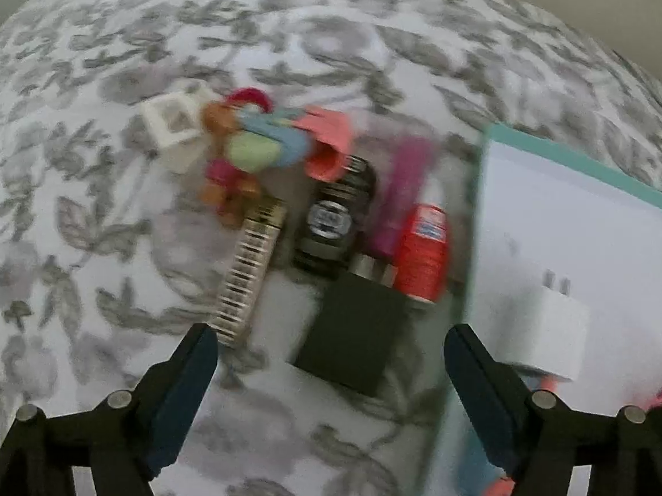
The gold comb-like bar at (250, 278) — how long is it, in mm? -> Somewhere around 81 mm.
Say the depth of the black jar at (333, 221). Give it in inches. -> It's 6.8 in away.
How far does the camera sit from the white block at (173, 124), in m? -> That's 0.198 m.
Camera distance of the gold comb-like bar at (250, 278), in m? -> About 0.170 m from the camera.
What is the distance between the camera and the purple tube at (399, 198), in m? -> Somewhere near 0.193 m.
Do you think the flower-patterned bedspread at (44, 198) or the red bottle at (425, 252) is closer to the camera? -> I'd say the red bottle.
